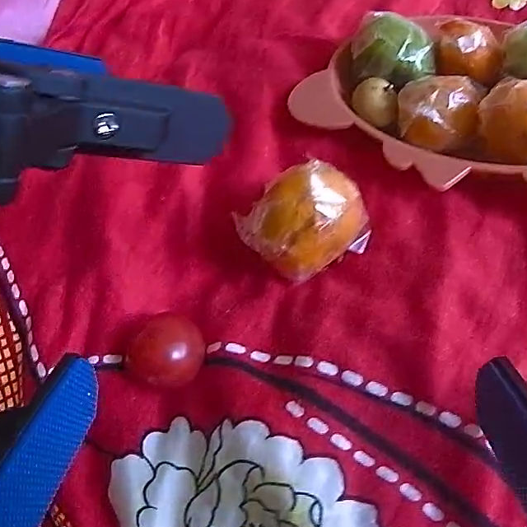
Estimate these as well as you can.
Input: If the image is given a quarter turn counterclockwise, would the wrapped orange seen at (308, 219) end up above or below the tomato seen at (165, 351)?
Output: Above
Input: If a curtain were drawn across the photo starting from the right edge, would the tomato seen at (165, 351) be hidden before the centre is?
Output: No
